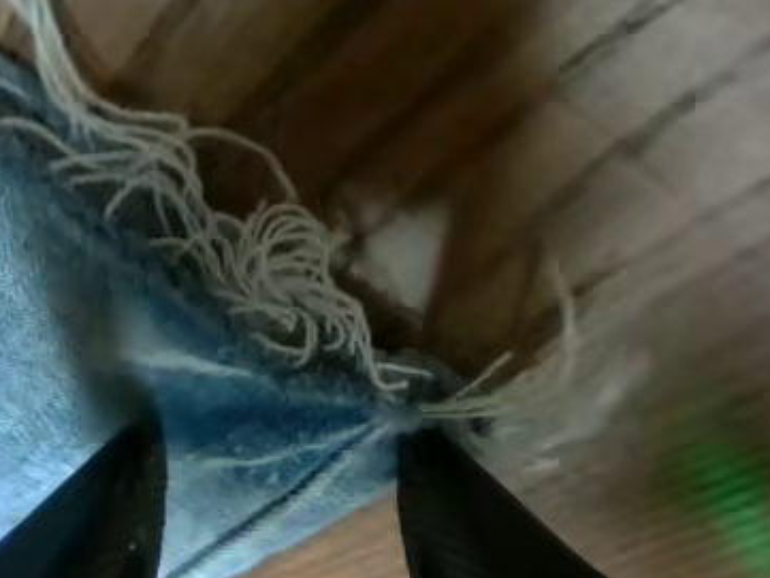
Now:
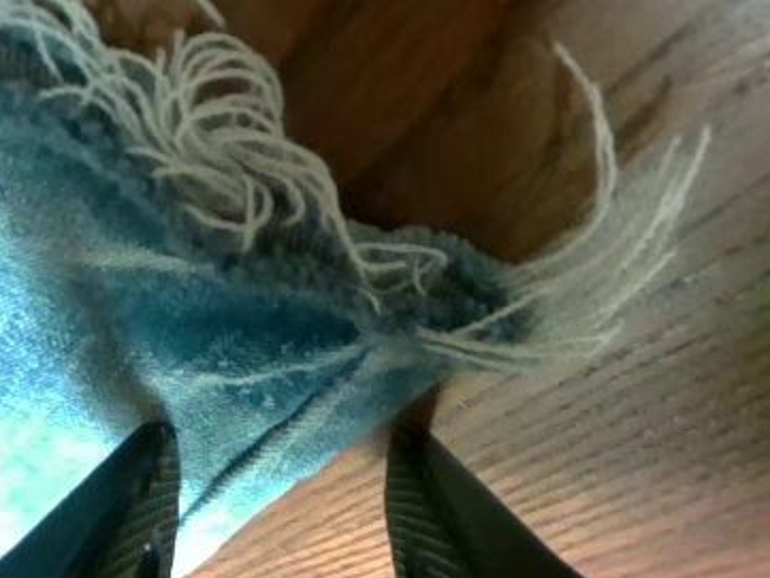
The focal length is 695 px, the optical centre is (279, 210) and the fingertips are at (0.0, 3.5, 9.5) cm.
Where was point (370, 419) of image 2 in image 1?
[361, 493]
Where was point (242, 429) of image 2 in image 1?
[240, 506]
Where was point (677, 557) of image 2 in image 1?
out of view
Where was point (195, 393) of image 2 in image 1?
[200, 475]
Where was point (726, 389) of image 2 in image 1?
[632, 513]
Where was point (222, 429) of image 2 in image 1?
[219, 507]
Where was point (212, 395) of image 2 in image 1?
[217, 476]
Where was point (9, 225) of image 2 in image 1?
[79, 324]
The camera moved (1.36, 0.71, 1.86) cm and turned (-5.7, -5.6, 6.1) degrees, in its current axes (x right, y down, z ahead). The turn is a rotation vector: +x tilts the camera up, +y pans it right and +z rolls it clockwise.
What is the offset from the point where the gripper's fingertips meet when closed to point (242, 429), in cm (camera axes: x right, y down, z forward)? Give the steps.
Same point in image 1: (240, 506)
Lens distortion: small
Corrected for the turn = (240, 506) rotated by (5.7, 5.6, -6.1) degrees = (335, 427)
Parallax in x = 335 - 242 = 93 px
Pixels from centre = 335 - 279 = 56 px
Depth = (focal length × move right - pixels from centre × move ahead) / parallax = (695 × 1.36 - 56 × 1.86) / 93 = (945.2 - 104.16) / 93 = 841.04 / 93 = 9.0 cm
Right of the camera = (x - centre x) × depth / focal length = (242 - 279) × 9.0 / 695 = -0.5 cm
Down from the camera = (y - centre y) × depth / focal length = (429 - 210) × 9.0 / 695 = 2.8 cm
From the fingertips = (right, down, depth) - fingertips = (-0.5, 2.8, 9.0) - (0.0, 3.5, 9.5) = (-0.5, -0.7, -0.5) cm
Is that point where the fingertips would close? yes
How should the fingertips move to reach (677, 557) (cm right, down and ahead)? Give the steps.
Same point in image 1: out of view, so can't triangulate
Depth ≈ 10.8 cm
Right of the camera ≈ 6.3 cm
Down from the camera ≈ 5.5 cm
From the fingertips = (right, down, depth) - fingertips = (6.3, 5.5, 10.8) - (0.0, 3.5, 9.5) = (6.3, 2.0, 1.3) cm
Is that point where the fingertips would close? no
